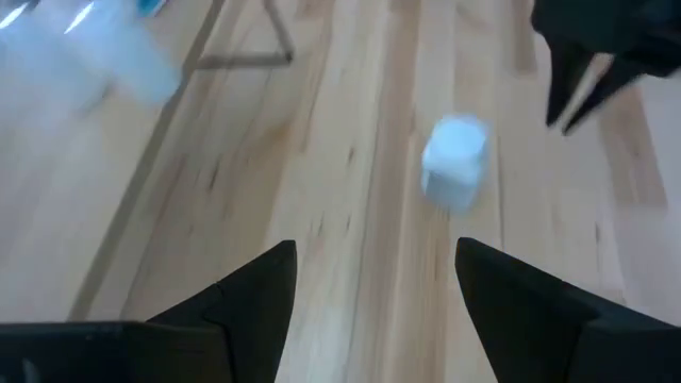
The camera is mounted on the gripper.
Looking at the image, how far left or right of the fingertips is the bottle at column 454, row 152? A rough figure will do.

7 centimetres to the right

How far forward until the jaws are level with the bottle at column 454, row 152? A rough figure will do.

around 15 centimetres

